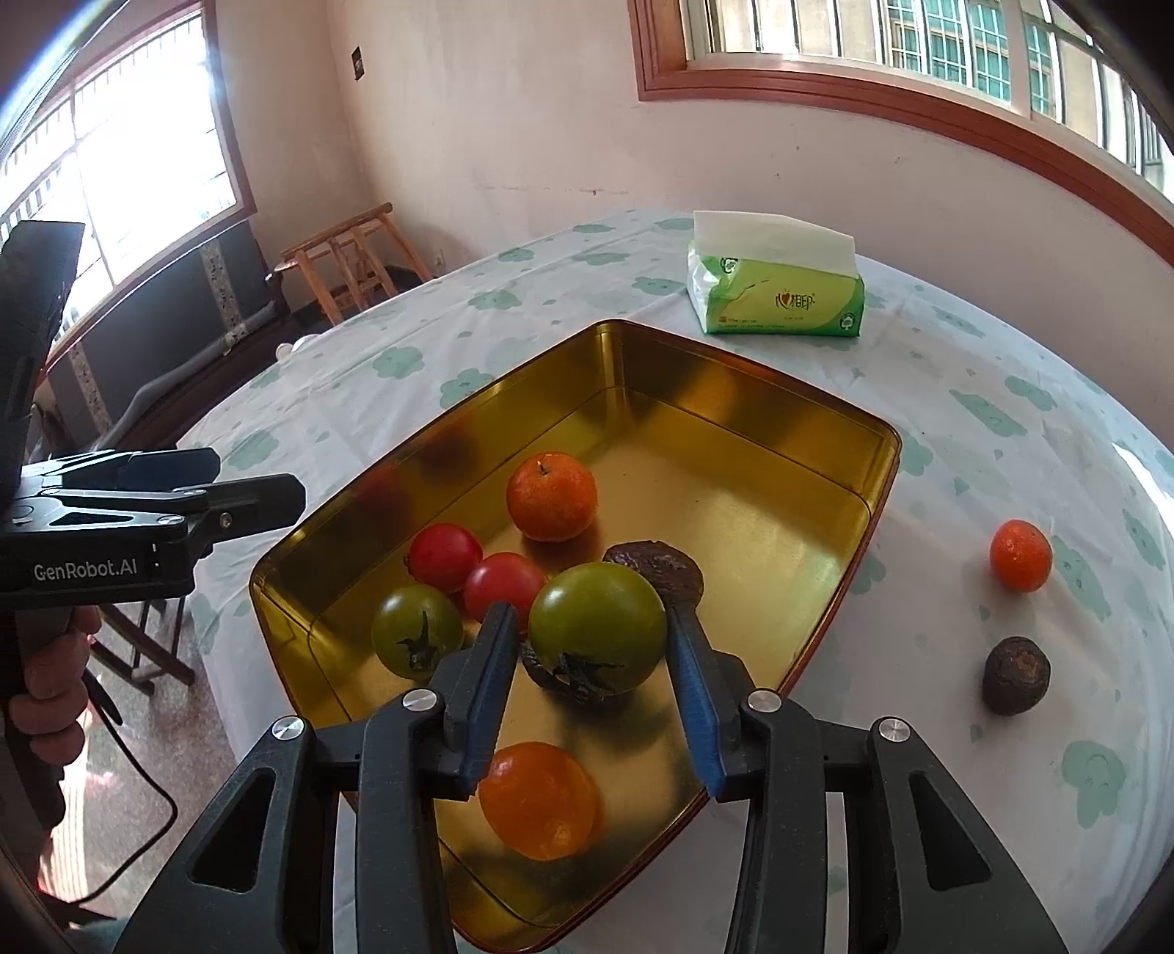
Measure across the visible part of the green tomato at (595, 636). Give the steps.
Actual size ≈ 3.1 cm
Endpoints: (582, 683), (616, 563)
Apparent size = √((616 − 582)² + (683 − 563)²) = 125 px
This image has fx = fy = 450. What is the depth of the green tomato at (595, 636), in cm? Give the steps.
Depth = focal length × actual size / apparent size = 450 × 3.1 / 125 = 11.2 cm
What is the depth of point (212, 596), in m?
0.203
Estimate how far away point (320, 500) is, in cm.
24.6
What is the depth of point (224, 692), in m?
0.162
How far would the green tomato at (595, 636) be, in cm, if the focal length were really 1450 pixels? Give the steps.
Depth = focal length × actual size / apparent size = 1450 × 3.1 / 125 = 36.0 cm
